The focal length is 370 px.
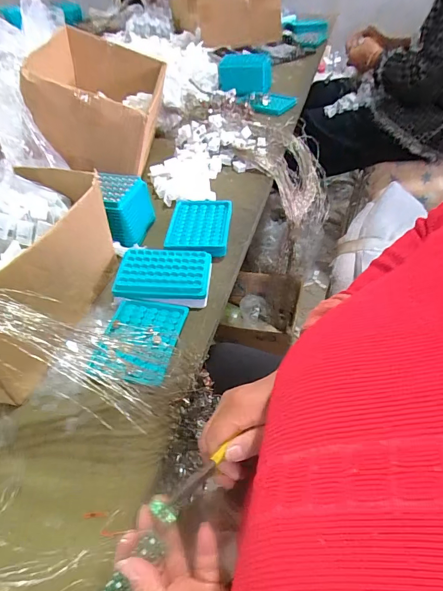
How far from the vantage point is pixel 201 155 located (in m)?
0.83

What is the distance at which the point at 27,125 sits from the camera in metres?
0.61

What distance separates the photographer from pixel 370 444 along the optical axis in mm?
173

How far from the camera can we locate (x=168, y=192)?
733mm

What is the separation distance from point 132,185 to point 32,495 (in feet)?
1.54

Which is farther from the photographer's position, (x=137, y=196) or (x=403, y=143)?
(x=403, y=143)

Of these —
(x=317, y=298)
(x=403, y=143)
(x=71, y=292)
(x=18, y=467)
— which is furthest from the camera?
(x=317, y=298)

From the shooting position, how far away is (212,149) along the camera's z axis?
2.731ft

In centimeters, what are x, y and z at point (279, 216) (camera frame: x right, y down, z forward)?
(24.8, -31.8, 173.4)

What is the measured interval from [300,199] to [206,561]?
73.7 centimetres

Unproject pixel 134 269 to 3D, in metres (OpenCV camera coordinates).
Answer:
(-0.125, -0.030, 0.543)

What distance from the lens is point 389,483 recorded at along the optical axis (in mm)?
155

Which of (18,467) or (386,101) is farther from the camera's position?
(386,101)

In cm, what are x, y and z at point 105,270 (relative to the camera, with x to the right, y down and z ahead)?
(-17.2, -2.9, 55.8)

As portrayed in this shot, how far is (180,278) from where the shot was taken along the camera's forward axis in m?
0.53

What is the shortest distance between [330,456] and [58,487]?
0.29 metres

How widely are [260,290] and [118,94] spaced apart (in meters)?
0.80

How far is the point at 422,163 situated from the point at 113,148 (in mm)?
1005

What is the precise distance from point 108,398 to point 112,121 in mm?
507

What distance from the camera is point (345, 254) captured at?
985 mm

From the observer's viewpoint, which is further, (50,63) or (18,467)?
(50,63)

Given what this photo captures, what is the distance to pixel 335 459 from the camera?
17.9cm

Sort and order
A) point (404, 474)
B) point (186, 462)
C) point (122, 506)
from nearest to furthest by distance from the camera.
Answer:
point (404, 474) → point (122, 506) → point (186, 462)
